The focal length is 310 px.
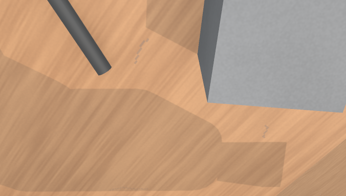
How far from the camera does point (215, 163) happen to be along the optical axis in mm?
139

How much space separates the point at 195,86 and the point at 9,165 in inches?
3.52

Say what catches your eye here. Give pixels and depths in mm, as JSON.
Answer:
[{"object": "block", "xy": [286, 39], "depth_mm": 74}]

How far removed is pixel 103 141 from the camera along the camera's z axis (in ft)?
0.436

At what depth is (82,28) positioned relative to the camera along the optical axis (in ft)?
0.347

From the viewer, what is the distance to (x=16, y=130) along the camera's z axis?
5.12 inches

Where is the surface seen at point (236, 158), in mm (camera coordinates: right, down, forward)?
(28, 26, 137)

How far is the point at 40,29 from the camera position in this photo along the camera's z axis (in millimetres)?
110

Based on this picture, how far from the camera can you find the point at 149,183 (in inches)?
5.66

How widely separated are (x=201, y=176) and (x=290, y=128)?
1.74 inches

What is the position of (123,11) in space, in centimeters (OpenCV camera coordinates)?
(-1.7, -2.9, 10.7)

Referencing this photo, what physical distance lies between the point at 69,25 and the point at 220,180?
92mm

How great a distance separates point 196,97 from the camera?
123 millimetres

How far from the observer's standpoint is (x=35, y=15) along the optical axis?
108 mm
